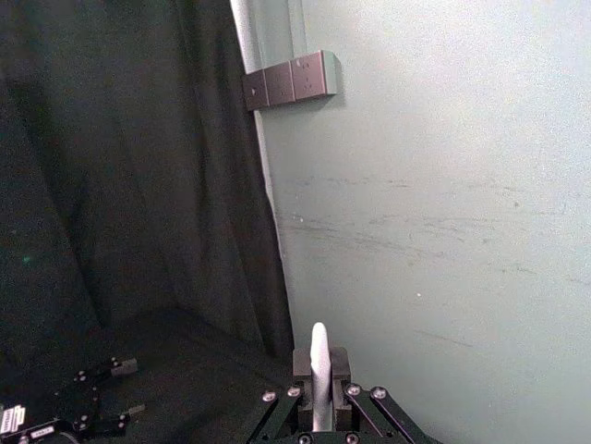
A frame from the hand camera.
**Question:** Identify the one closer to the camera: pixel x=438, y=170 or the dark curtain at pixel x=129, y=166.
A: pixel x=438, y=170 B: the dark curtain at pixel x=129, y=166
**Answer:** A

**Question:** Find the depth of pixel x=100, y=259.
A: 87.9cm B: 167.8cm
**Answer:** A

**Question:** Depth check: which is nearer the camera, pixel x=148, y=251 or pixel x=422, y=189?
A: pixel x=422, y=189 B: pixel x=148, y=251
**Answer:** A

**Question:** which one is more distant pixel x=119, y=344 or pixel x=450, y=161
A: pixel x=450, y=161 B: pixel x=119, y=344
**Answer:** B

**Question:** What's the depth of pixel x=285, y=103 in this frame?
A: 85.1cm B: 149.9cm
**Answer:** A

